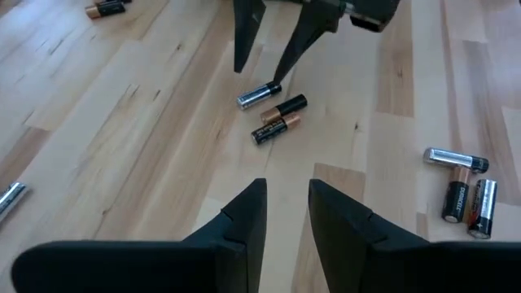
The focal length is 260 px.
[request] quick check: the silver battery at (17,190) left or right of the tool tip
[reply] left
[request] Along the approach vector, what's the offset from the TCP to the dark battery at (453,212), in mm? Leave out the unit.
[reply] 88
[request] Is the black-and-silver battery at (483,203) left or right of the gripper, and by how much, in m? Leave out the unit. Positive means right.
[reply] 0.170
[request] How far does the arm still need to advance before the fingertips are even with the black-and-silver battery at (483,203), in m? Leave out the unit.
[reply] 0.089
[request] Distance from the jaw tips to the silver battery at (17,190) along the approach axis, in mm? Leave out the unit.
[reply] 103
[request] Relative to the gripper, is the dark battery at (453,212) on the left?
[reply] No
